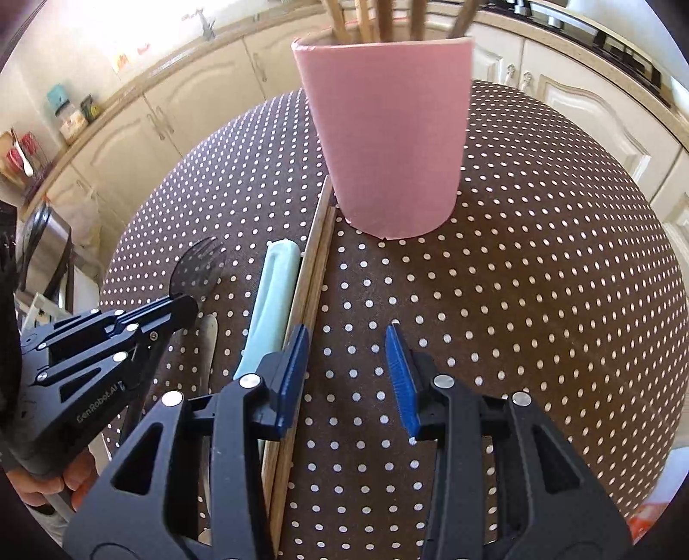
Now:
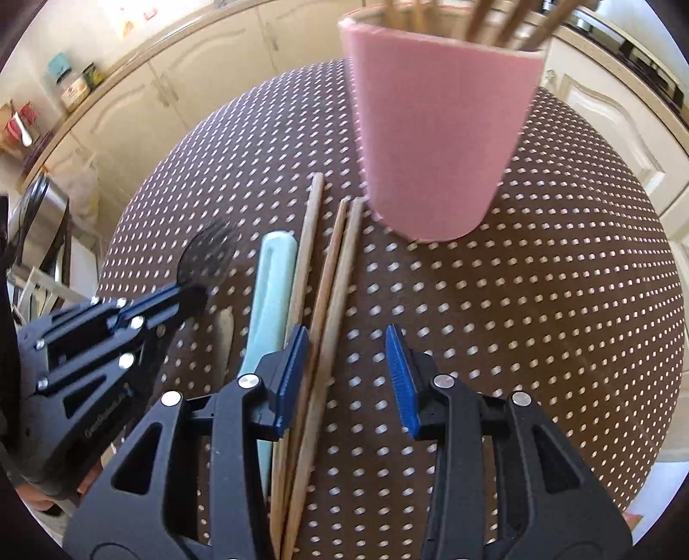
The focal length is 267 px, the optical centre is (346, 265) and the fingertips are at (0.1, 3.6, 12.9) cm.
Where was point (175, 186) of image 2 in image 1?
[168, 209]
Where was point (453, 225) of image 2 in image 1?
[418, 220]
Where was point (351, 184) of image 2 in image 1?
[324, 194]
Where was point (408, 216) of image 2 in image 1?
[372, 214]
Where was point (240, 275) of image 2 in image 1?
[224, 283]
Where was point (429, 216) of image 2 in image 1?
[391, 210]
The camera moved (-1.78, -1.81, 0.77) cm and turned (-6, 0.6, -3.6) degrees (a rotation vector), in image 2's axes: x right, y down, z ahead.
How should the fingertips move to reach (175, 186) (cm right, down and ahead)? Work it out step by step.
Same point in image 1: (168, 209)
Lens distortion: significant, but it mostly cancels in the depth
With the camera's turn undone = (168, 209) rotated by (6, -0.6, 3.6) degrees = (163, 167)
Shift in y = 167 - 186 = -19 px
Pixels from centre = 167 - 265 = -98 px
Depth = (focal length * move down - pixels from centre * move ahead) / shift = (267 * (-1.81) - (-98) * 0.77) / (-19) = (-483.27 - (-75.46)) / (-19) = -407.81 / (-19) = 21.5 cm
Right of the camera ~ -16.8 cm
Down from the camera ~ -7.8 cm
From the fingertips = (right, down, depth) - fingertips = (-16.8, -7.8, 21.5) - (0.1, 3.6, 12.9) = (-16.9, -11.4, 8.6) cm
Between the fingers? no
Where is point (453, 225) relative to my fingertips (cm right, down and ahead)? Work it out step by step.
Same point in image 1: (418, 220)
Lens distortion: too large to triangulate
Estimated depth ~ 14.5 cm
Right of the camera ~ 6.2 cm
Down from the camera ~ -2.3 cm
From the fingertips = (right, down, depth) - fingertips = (6.2, -2.3, 14.5) - (0.1, 3.6, 12.9) = (6.1, -5.9, 1.6) cm
Between the fingers? no
